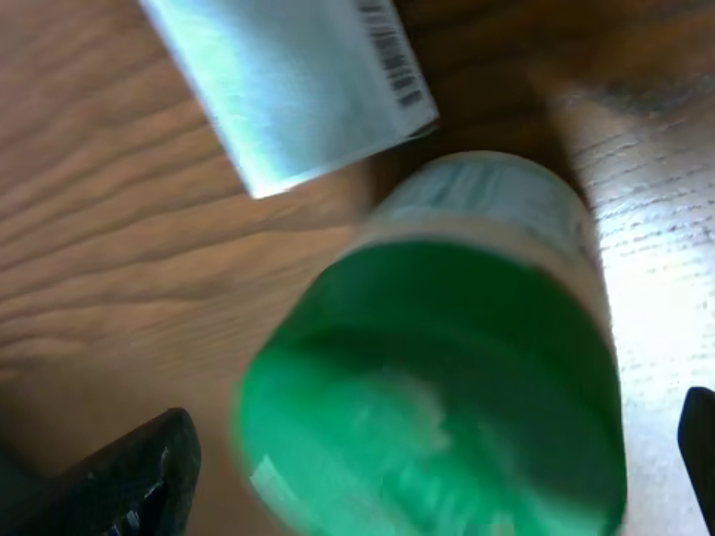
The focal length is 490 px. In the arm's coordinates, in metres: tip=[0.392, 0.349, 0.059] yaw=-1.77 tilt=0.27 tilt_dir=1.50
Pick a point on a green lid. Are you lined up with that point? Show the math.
Green lid: pixel (428, 410)
Going straight down, the gripper lands at: (425, 443)
Offset right in the picture ≈ 0.004 m
Offset up in the picture ≈ 0.024 m
Picture right, in the arm's axes = (cos(yaw), sin(yaw)) = (cos(-1.77), sin(-1.77)) = (-0.198, -0.980)
Picture up, in the arm's axes = (-sin(yaw), cos(yaw)) = (0.980, -0.198)
Move = offset right × picture right + offset up × picture up = 0.004 × (-0.198, -0.980) + 0.024 × (0.980, -0.198) = (0.023, -0.009) m
Goal = tip + move = (0.392, 0.349) + (0.023, -0.009) = (0.415, 0.340) m
Length of the move = √(0.023² + (-0.009)²) = 0.025 m
Lined up (within 0.02 m)? 0.025 ≥ 0.02, so no
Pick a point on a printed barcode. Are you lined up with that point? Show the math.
Printed barcode: pixel (382, 29)
Going straight down, the gripper lands at: (425, 443)
Offset right in the picture ≈ -0.025 m
Offset up in the picture ≈ 0.073 m
Picture right, in the arm's axes = (cos(yaw), sin(yaw)) = (cos(-1.77), sin(-1.77)) = (-0.198, -0.980)
Picture up, in the arm's axes = (-sin(yaw), cos(yaw)) = (0.980, -0.198)
Move = offset right × picture right + offset up × picture up = -0.025 × (-0.198, -0.980) + 0.073 × (0.980, -0.198) = (0.076, 0.010) m
Goal = tip + move = (0.392, 0.349) + (0.076, 0.010) = (0.468, 0.359) m
Length of the move = √(0.076² + 0.010²) = 0.077 m
Lined up (within 0.02 m)? 0.077 ≥ 0.02, so no
